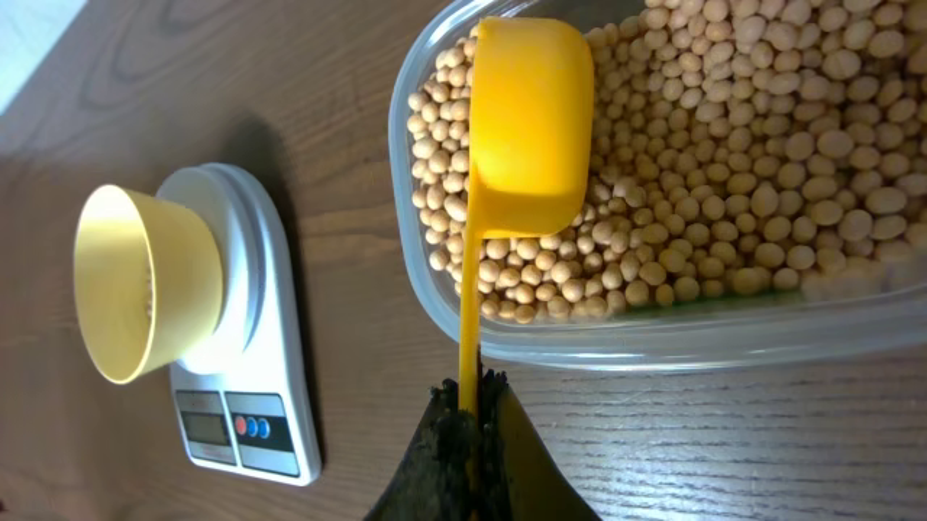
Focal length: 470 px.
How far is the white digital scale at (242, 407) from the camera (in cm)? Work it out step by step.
True size ~ 21.4 cm
Opposite edges: (206, 164), (253, 476)
Size in pixels = sqrt((253 - 206)**2 + (476 - 164)**2) = 316 px
Depth = focal length * true size / size in pixels = 470 * 21.4 / 316 = 31.8 cm
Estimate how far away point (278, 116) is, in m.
0.318
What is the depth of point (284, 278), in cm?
29.7
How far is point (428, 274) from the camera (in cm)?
15.9
